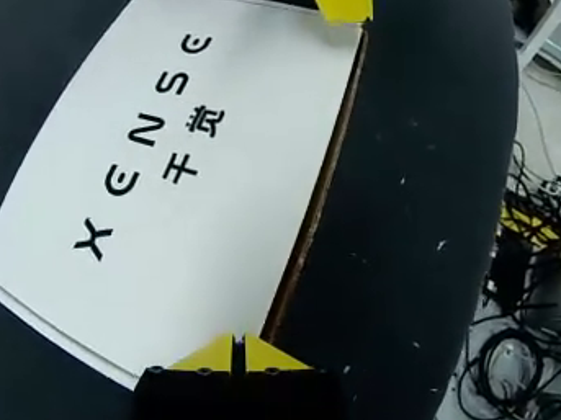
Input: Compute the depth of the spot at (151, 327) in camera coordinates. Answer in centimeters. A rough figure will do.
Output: It's 12 cm away.
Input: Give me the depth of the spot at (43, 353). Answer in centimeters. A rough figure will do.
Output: The spot at (43, 353) sits about 14 cm away.
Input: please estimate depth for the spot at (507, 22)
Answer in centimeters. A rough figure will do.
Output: I'd estimate 23 cm.
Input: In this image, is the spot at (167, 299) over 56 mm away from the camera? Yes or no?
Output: Yes
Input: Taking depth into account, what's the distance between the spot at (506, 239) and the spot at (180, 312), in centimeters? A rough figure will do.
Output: 101 cm or so.
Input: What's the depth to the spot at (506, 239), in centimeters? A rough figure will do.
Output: Maybe 85 cm.
